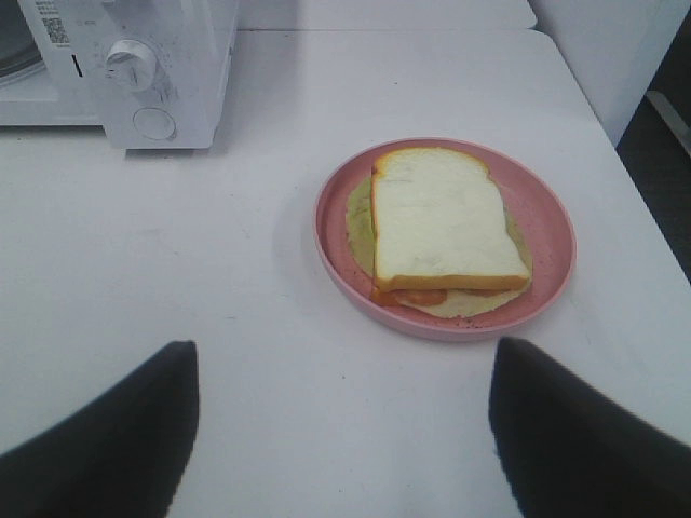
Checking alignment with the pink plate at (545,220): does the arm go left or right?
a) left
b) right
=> b) right
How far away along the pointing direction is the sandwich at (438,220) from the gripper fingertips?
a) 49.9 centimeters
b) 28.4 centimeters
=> b) 28.4 centimeters
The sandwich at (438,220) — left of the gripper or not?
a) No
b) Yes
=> a) No
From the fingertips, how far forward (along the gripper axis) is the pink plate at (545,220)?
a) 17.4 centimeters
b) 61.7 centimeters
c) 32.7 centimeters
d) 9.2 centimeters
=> c) 32.7 centimeters
